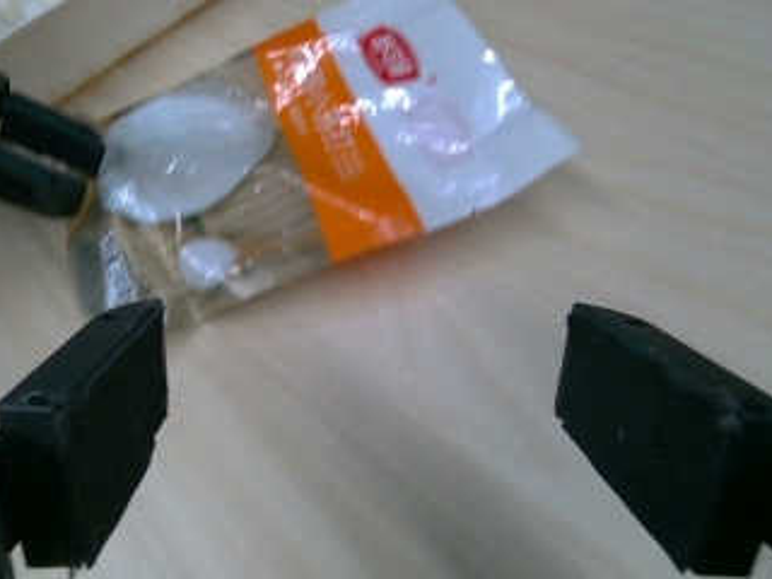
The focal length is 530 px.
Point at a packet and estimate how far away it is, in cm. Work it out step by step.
Location: (363, 131)
Edges: (71, 239), (506, 72)
Size in the image = √((506 − 71)² + (239 − 72)²) = 466 px
True size ≈ 20.6 cm
Distance = focal length × true size ÷ size in the image = 530 × 20.6 ÷ 466 = 23.4 cm
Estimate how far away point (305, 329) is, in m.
0.206
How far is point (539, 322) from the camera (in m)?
0.187
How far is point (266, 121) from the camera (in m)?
0.246
